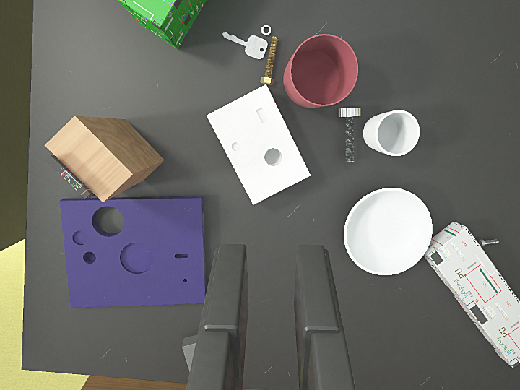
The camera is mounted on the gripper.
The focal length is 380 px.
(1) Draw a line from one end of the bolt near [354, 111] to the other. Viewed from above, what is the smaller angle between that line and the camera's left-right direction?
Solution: 87°
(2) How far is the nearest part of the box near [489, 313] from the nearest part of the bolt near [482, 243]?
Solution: 0.007 metres
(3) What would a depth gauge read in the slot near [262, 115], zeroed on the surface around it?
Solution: 0.004 metres
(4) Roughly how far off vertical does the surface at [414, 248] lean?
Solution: 38°
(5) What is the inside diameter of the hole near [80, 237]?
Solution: 0.017 metres
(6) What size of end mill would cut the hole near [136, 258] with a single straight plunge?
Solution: 0.037 metres
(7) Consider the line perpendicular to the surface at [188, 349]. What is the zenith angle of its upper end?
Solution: 1°
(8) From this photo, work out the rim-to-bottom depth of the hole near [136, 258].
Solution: 0.004 metres
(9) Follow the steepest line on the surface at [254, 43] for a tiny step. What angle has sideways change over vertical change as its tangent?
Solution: 90°
